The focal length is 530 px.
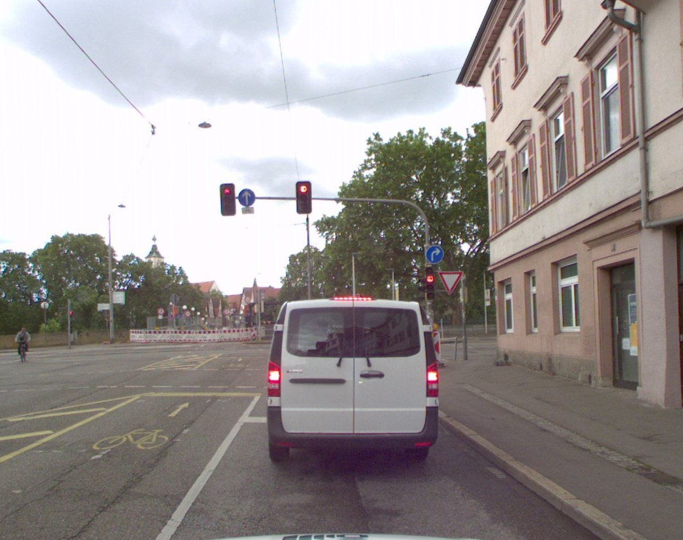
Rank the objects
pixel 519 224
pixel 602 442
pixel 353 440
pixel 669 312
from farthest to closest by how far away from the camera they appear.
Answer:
pixel 519 224
pixel 669 312
pixel 602 442
pixel 353 440

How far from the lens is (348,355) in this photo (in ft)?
18.0

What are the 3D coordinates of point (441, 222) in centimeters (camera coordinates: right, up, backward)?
(813, 368, -4517)

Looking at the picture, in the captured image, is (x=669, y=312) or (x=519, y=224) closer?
(x=669, y=312)

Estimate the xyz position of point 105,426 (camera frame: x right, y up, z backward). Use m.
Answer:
(-3.73, -2.43, -8.00)

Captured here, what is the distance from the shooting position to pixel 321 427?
541 centimetres

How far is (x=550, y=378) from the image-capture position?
13.4 metres

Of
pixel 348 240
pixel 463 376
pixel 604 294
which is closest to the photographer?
pixel 604 294

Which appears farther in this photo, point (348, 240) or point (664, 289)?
point (348, 240)

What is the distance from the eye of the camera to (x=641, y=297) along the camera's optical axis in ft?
32.7

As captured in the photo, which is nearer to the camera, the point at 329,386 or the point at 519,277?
the point at 329,386

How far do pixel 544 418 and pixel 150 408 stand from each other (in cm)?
695

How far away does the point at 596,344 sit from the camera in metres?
11.6

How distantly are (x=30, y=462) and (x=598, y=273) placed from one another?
10973 mm

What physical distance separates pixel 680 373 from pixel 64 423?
1027cm

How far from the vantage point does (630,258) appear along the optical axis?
1043cm

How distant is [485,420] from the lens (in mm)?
8130

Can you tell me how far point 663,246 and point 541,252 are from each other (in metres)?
5.68

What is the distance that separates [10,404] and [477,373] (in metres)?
11.8

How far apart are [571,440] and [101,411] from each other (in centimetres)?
772

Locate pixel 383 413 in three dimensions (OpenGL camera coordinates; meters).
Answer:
(0.43, -1.48, -5.43)

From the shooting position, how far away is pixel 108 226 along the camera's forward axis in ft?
152

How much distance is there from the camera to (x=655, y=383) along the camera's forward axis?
9370 mm
